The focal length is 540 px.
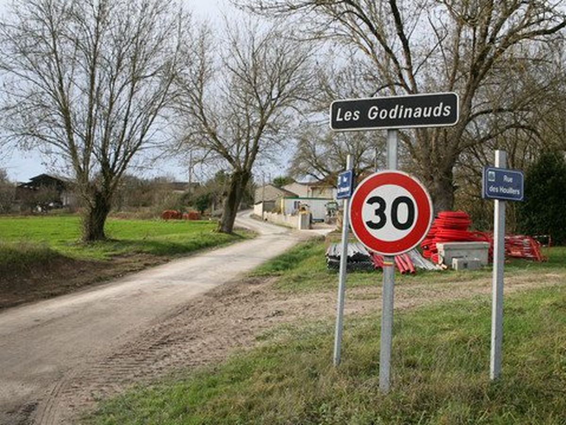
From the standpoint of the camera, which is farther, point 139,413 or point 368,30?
point 368,30

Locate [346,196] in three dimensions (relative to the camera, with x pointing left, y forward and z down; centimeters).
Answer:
(-63, 539, -16)

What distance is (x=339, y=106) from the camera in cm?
457

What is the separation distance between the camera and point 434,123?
13.4 feet

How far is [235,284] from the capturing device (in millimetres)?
13555

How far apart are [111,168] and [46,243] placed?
19.0 ft

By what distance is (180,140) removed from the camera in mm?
31000

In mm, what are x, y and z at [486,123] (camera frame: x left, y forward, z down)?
(-10097, 26828, -4397)

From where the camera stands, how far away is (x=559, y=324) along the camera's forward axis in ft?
20.5

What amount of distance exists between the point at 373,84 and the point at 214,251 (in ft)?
31.3

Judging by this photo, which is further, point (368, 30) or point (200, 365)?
point (368, 30)

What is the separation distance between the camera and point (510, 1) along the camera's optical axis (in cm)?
1631

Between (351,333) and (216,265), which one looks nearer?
(351,333)

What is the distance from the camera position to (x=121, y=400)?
490 cm

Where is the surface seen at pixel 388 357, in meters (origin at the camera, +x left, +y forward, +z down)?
(-0.81, 4.14, 1.11)

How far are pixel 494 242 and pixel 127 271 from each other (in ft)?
41.6

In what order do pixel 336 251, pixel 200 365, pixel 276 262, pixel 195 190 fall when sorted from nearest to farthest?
pixel 200 365 < pixel 336 251 < pixel 276 262 < pixel 195 190

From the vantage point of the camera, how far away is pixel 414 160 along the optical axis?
2217 centimetres

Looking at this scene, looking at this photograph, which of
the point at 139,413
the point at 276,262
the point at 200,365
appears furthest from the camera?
the point at 276,262

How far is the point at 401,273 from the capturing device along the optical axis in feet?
46.6

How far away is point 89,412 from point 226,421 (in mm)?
1416

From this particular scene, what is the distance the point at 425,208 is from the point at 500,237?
3.78 feet

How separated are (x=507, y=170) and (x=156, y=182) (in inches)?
2958
